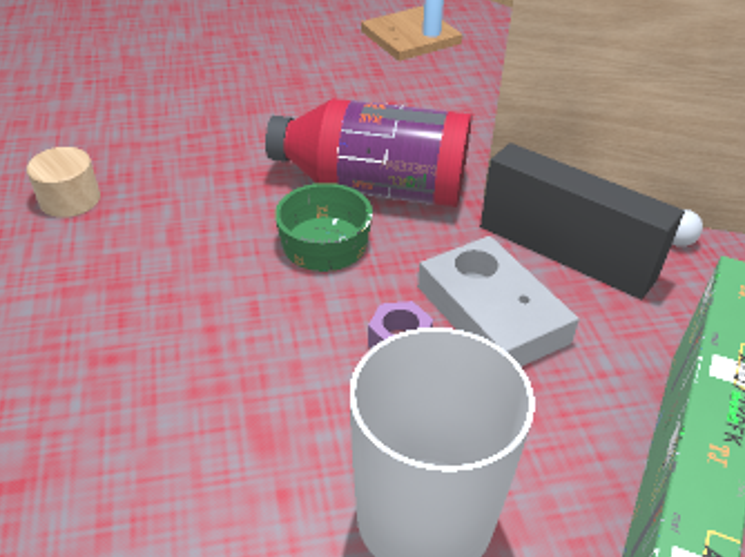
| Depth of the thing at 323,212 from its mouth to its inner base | 2.3cm |
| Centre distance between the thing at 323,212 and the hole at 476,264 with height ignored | 10.2cm |
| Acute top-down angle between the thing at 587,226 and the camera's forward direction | 54° |
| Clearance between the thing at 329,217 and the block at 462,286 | 4.2cm |
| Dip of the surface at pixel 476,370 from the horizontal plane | 89° |
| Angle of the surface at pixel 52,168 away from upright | 89° |
